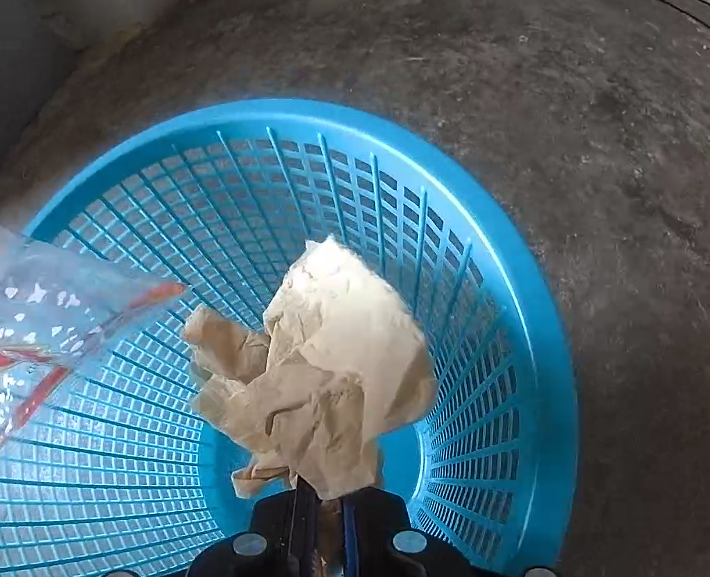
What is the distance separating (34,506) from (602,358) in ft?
1.259

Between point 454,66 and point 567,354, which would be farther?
point 454,66

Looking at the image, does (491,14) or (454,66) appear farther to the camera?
(491,14)

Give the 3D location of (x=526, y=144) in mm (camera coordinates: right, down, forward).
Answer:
(173, -151, 392)

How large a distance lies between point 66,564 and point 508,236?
0.232 metres

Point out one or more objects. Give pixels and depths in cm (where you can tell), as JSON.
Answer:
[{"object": "crumpled brown paper", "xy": [329, 378]}, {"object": "basket", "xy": [535, 343], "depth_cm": 9.7}]

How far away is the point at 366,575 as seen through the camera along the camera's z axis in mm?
64

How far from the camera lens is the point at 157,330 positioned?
0.765ft

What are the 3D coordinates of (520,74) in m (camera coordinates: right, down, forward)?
(0.200, -0.266, 0.443)

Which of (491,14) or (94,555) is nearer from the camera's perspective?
(94,555)

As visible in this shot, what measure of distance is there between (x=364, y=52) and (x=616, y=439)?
1.696 feet

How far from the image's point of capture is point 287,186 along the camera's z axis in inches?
7.11

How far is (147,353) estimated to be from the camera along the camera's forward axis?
0.229 m

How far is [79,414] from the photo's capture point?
18.6 centimetres

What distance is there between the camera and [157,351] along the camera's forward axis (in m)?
0.234

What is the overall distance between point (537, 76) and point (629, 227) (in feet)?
0.743

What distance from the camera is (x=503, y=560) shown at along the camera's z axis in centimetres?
8.4

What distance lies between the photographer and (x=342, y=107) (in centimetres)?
14.4
